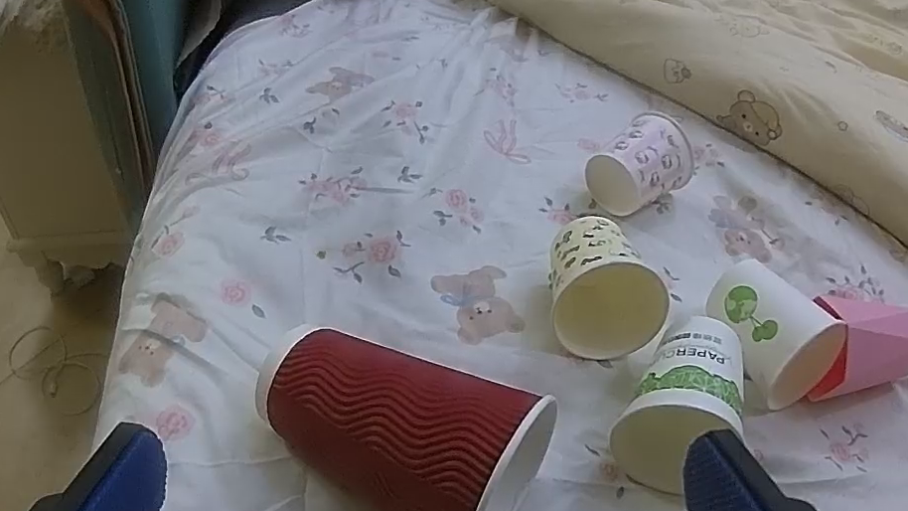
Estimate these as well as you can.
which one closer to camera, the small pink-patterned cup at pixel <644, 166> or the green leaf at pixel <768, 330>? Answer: Going with the green leaf.
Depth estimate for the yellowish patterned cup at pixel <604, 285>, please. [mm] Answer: I'd estimate 332 millimetres.
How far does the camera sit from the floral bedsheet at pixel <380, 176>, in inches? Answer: Depth: 18.4 inches.
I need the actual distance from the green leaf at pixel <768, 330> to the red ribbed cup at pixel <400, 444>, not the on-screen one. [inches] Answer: I get 9.1 inches.
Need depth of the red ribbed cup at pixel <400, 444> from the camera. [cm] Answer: 24.0 centimetres from the camera.
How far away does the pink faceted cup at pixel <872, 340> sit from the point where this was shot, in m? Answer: Close to 0.306 metres.
